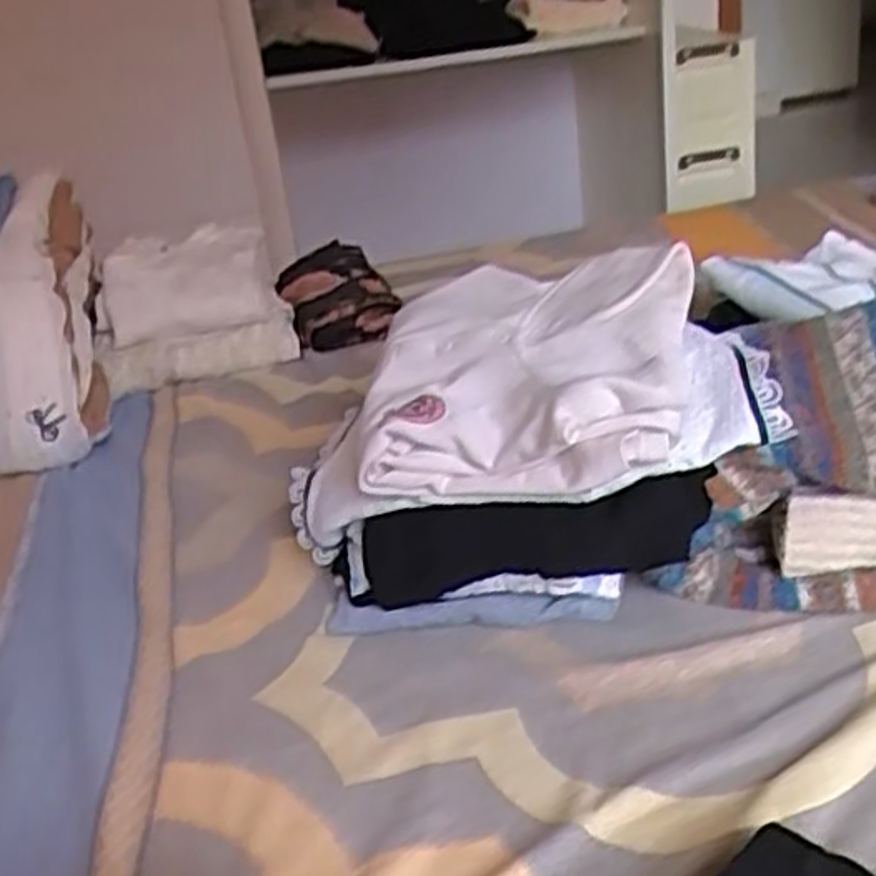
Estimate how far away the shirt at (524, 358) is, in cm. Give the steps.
Endpoints: (365, 397), (688, 397)
Real size: about 24.7 cm
Apparent size = 688 - 365 = 323 px
Focal length: about 1050 px
Distance = focal length * real size / apparent size = 1050 * 24.7 / 323 = 80.3 cm
